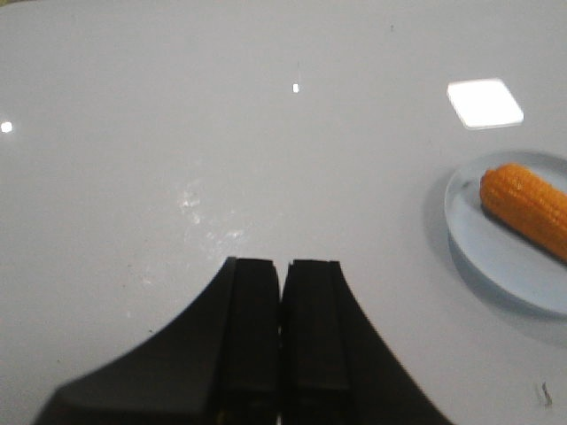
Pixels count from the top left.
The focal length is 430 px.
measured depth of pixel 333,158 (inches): 19.4
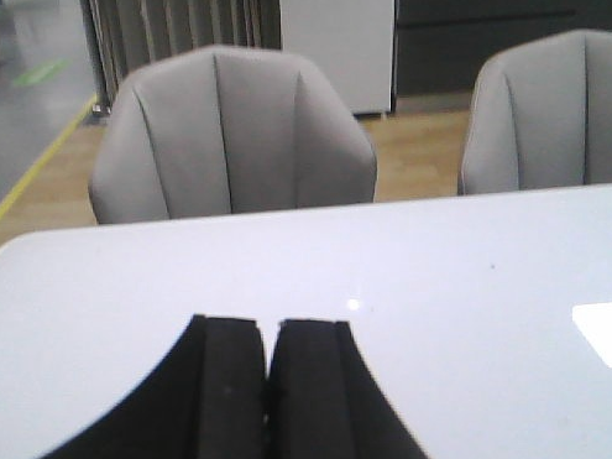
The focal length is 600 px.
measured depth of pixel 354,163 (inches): 40.8
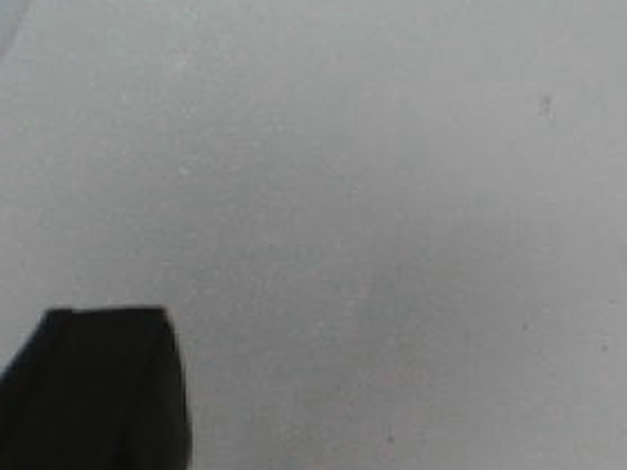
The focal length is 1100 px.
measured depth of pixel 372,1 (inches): 14.9
